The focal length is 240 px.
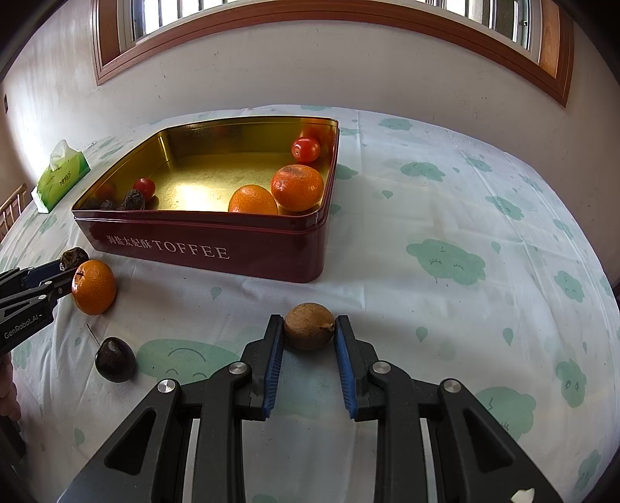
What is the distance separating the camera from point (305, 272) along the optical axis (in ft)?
0.469

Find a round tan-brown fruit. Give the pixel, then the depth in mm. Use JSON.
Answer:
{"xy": [309, 326], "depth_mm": 111}

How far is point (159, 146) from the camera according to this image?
246 mm

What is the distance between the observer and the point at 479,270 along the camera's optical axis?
0.155 metres

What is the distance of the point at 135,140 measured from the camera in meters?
0.379

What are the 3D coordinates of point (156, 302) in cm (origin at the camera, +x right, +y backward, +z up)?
(-10.3, -13.7, -2.7)

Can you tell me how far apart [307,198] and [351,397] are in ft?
0.463

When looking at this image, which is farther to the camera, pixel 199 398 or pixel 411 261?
pixel 411 261

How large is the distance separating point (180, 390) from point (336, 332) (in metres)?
0.077

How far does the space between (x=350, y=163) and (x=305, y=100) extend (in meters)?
0.383

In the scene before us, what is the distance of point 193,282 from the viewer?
0.148m

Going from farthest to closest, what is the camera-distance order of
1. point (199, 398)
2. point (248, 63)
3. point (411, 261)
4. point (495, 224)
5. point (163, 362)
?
1. point (248, 63)
2. point (495, 224)
3. point (411, 261)
4. point (163, 362)
5. point (199, 398)

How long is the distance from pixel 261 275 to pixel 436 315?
4.49 inches

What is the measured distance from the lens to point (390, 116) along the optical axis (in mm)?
380

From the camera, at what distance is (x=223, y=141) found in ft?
0.837

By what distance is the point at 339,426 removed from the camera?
95 millimetres

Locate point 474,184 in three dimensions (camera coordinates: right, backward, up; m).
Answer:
(0.217, -0.244, 0.102)

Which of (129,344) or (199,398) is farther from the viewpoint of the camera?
(129,344)
